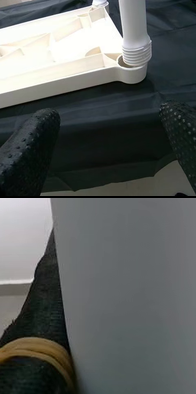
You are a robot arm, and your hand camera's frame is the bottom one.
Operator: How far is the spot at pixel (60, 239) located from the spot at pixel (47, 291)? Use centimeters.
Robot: approx 1.6 cm
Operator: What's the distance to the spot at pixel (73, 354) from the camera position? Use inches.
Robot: Depth: 2.5 in.
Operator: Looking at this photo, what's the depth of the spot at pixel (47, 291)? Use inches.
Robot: 2.8 in.
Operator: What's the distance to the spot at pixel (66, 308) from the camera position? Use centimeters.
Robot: About 6.2 cm.
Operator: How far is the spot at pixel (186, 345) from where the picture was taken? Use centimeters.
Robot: It's 5.6 cm away.
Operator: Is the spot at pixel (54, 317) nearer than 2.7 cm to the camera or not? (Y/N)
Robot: N
